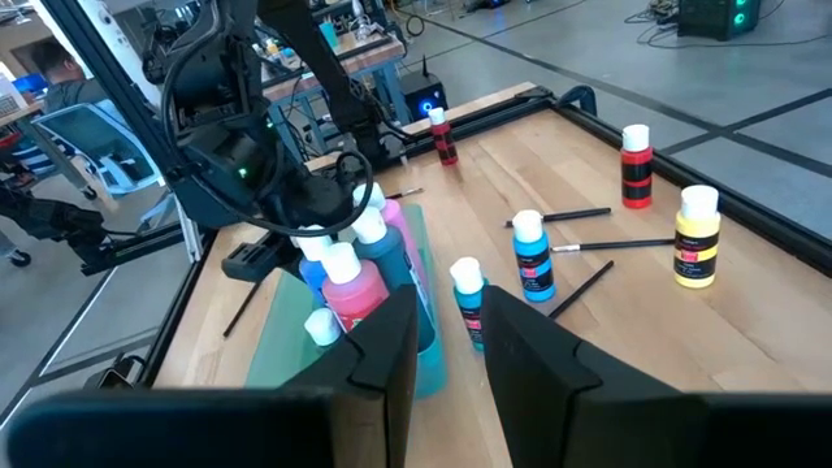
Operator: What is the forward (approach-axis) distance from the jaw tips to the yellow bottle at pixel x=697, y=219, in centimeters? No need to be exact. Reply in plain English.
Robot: Along the gripper's pointing direction, the yellow bottle at pixel x=697, y=219 lies ahead of the fingertips by 25 centimeters.
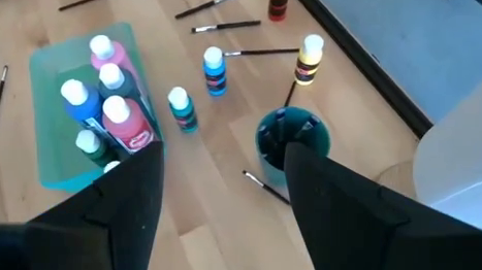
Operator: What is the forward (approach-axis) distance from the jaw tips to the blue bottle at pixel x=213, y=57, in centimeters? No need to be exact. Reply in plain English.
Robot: Along the gripper's pointing direction, the blue bottle at pixel x=213, y=57 lies ahead of the fingertips by 39 centimeters.
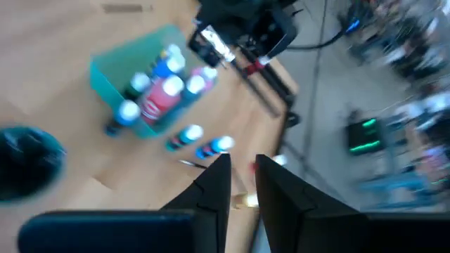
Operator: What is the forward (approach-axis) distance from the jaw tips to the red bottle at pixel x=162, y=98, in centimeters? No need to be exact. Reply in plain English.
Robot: Along the gripper's pointing direction, the red bottle at pixel x=162, y=98 lies ahead of the fingertips by 28 centimeters.
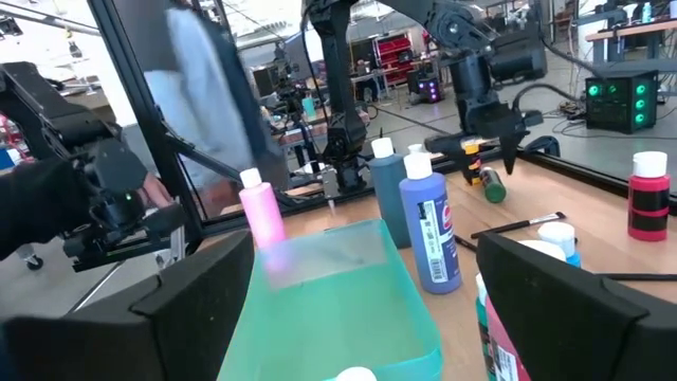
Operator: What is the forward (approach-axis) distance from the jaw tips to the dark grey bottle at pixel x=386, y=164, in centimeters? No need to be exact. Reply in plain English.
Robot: Along the gripper's pointing direction, the dark grey bottle at pixel x=386, y=164 lies ahead of the fingertips by 36 centimeters.
